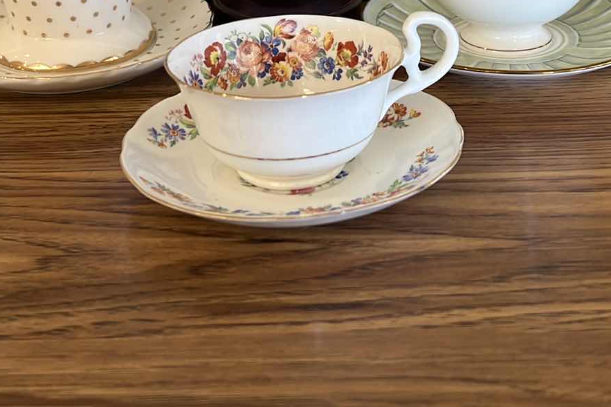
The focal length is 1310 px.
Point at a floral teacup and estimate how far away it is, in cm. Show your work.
Pixel: (299, 91)
Opposite edges: (191, 112), (454, 57)
Apparent span = √((454 - 191)² + (112 - 57)²) = 269 px
Actual span ≈ 10.8 cm
Distance = focal length · actual span / apparent span = 1310 · 10.8 / 269 = 52.6 cm
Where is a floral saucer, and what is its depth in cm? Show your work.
Pixel: (341, 197)
Opposite edges: (126, 176), (455, 160)
Apparent span = √((455 - 126)² + (176 - 160)²) = 329 px
Actual span ≈ 13.1 cm
Distance = focal length · actual span / apparent span = 1310 · 13.1 / 329 = 52.2 cm
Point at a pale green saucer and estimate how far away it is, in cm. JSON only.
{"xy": [569, 46], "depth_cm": 63.9}
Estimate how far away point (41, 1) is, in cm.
62.1
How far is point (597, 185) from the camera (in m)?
0.520
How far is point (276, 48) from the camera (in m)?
0.560
